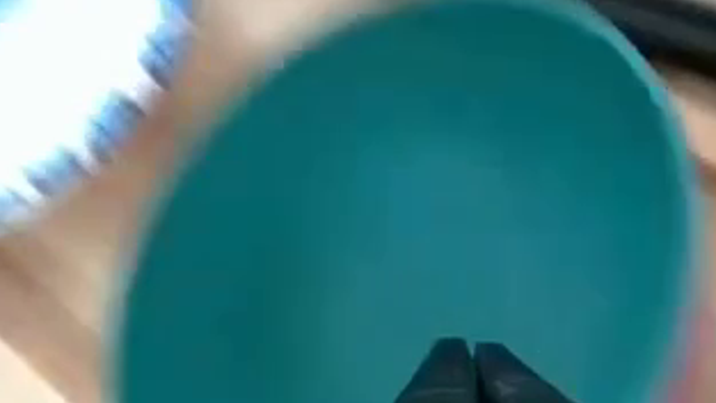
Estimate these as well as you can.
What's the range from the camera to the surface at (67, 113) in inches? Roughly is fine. That's 14 in.
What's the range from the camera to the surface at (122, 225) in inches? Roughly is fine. That's 13 in.
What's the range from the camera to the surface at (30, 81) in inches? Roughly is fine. That's 15 in.
